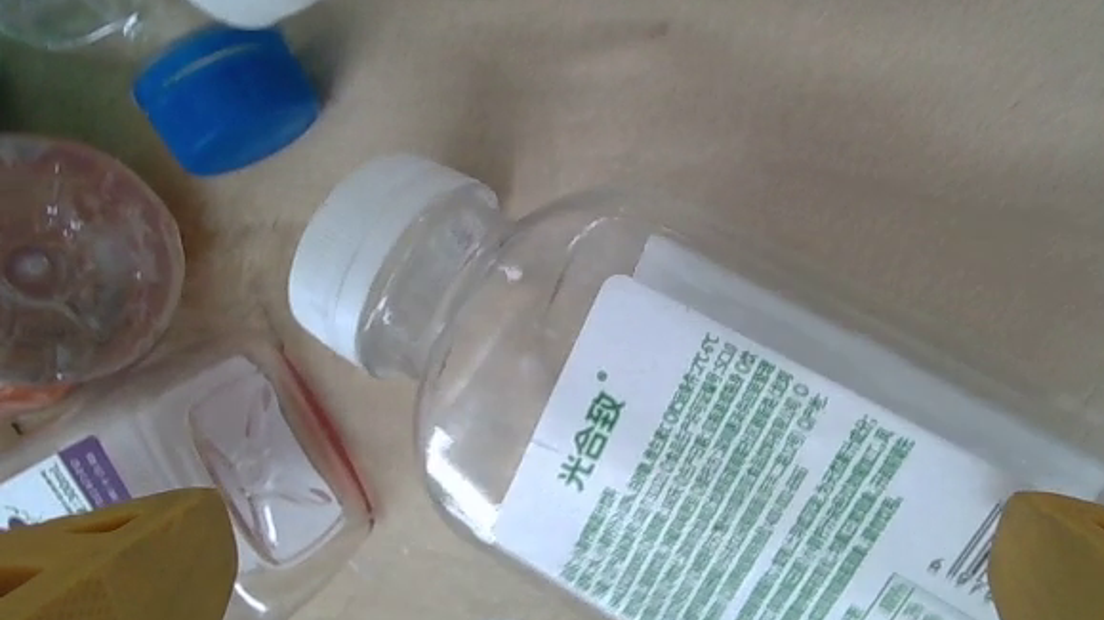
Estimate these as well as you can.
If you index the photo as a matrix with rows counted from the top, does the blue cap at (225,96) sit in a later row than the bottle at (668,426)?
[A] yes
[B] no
B
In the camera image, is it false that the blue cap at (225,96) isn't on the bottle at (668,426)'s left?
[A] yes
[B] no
A
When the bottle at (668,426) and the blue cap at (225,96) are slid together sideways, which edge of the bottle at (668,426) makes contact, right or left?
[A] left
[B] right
A
